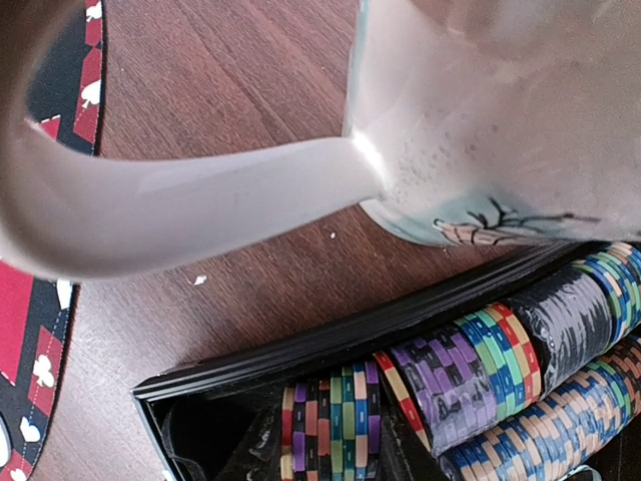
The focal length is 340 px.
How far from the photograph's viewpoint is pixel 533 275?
102mm

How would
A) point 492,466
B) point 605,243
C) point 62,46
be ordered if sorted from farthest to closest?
1. point 62,46
2. point 605,243
3. point 492,466

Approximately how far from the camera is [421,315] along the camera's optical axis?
0.096 meters

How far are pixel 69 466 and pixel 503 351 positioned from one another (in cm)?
19.7

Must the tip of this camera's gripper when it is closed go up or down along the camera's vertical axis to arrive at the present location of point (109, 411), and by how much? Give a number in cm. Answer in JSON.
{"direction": "down", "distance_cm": 2.1}

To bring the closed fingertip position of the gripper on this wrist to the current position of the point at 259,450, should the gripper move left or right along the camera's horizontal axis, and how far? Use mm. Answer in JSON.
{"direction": "left", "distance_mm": 17}

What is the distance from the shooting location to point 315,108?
13.3 cm

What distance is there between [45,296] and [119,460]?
8.1 centimetres

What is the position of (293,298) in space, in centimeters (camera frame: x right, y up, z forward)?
(-1.2, -2.3, 12.5)

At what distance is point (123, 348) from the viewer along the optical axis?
0.118 metres

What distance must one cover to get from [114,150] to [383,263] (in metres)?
0.123

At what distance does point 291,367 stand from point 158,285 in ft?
0.214

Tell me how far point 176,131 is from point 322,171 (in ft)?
0.284

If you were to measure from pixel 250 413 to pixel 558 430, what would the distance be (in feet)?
0.359

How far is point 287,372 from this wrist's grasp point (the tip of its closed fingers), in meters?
0.020

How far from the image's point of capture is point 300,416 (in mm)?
83

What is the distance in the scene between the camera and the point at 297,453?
0.251 ft

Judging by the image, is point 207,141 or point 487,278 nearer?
point 487,278

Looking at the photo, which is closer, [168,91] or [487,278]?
[487,278]

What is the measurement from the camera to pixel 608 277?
9.3 cm

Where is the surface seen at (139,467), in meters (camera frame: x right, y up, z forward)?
(-0.083, -0.103, 0.112)

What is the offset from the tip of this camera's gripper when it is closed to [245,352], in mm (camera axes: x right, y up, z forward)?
(-26, 19, 8)

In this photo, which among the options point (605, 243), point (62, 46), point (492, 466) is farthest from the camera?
point (62, 46)

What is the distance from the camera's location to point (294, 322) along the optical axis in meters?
0.124

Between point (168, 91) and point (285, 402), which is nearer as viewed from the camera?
point (285, 402)

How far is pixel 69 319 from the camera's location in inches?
4.58

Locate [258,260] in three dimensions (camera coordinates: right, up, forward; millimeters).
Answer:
(-25, -8, 125)
